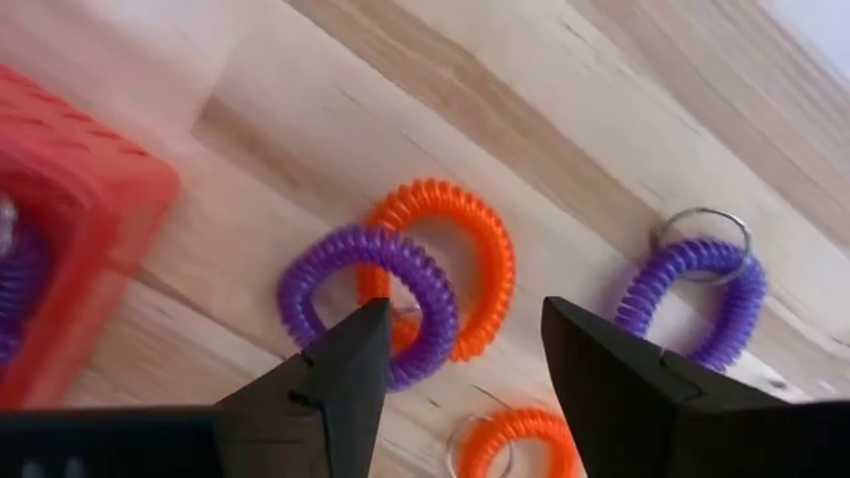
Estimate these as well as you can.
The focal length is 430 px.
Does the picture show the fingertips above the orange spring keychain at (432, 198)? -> no
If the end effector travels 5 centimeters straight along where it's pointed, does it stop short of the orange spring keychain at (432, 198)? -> no
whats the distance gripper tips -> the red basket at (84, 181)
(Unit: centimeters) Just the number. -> 8.2
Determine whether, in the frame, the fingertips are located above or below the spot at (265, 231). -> below
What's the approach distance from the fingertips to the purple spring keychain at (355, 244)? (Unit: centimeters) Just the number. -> 1.4
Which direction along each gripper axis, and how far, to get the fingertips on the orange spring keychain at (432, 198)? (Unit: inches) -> 0.4 to the left; 1.0 up; 0.8 forward
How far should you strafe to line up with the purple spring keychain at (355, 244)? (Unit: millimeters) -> 31 to the left
